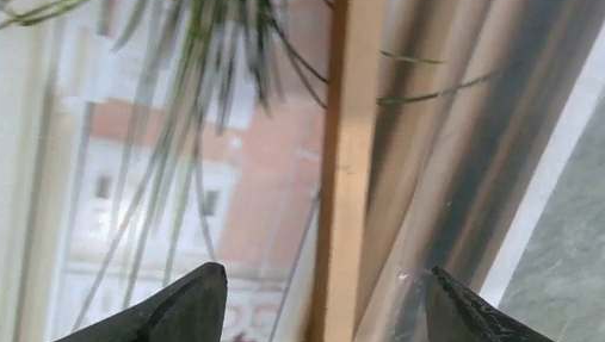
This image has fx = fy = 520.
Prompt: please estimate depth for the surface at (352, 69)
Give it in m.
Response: It's 0.220 metres away.

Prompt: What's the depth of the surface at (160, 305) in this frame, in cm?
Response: It's about 10.8 centimetres away.

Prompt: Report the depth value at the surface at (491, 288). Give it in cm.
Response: I'd estimate 28.6 centimetres.

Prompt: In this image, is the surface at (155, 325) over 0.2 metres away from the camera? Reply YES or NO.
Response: NO.

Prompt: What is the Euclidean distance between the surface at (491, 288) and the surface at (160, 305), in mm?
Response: Straight line: 230 millimetres.

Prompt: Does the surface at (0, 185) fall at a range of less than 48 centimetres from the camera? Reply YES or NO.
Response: YES.

